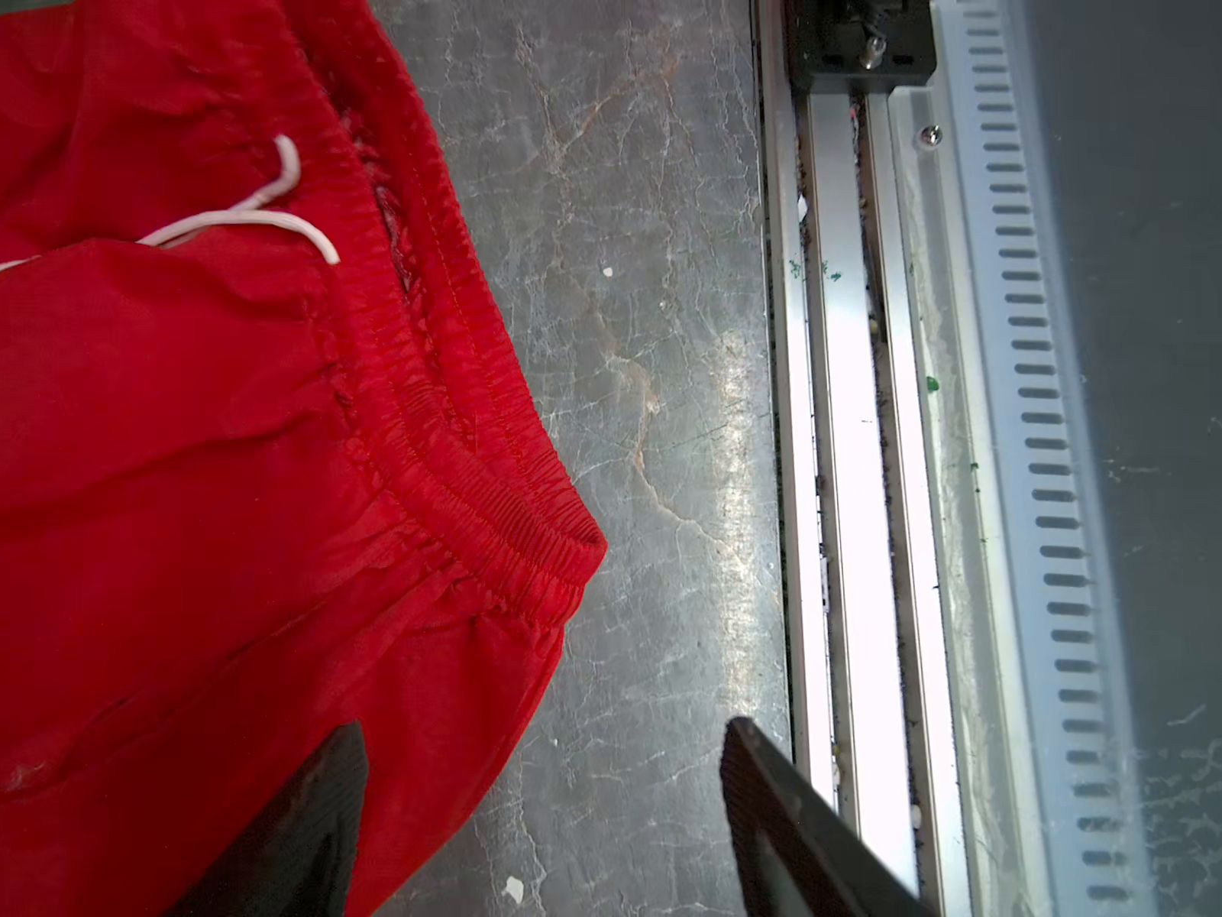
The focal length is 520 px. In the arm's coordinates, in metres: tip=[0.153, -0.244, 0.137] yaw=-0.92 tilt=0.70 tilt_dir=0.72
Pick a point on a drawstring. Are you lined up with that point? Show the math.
Drawstring: pixel (244, 215)
Spot straight below the gripper: (552, 661)
Gap right in the picture ≈ -0.129 m
Gap up in the picture ≈ 0.172 m
Picture right, in the arm's axes = (cos(yaw), sin(yaw)) = (cos(-0.92), sin(-0.92)) = (0.606, -0.796)
Picture up, in the arm's axes = (-sin(yaw), cos(yaw)) = (0.796, 0.606)
Move = gap right * picture right + gap up * picture up = -0.129 * (0.606, -0.796) + 0.172 * (0.796, 0.606) = (0.059, 0.207) m
Target = tip + move = (0.153, -0.244) + (0.059, 0.207) = (0.212, -0.037) m
Distance to move = sqrt(0.059^2 + 0.207^2) = 0.215 m
Lined up (within 0.02 m)? 0.215 >= 0.02, so no
